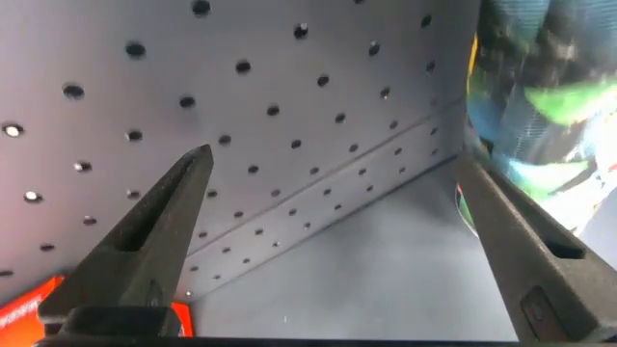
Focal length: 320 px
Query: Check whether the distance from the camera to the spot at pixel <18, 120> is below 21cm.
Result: yes
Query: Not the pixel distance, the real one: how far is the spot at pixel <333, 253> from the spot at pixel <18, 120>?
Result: 17.5cm
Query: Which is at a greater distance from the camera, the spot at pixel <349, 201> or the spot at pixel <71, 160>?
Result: the spot at pixel <349, 201>
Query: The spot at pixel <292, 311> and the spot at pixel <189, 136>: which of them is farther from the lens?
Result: the spot at pixel <292, 311>
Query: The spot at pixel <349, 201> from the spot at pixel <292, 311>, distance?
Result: 8.1cm
